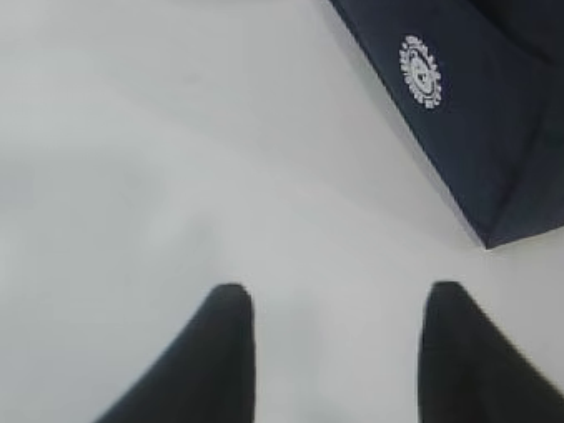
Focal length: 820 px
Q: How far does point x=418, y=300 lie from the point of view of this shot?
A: That's 38.1 cm.
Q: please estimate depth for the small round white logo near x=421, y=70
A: I'd say 37.3 cm.
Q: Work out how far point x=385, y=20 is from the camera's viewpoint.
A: 39.6 cm from the camera.
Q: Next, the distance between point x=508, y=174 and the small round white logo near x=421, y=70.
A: My estimate is 6.4 cm.
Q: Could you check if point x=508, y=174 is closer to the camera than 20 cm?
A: no
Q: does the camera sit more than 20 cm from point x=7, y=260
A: yes
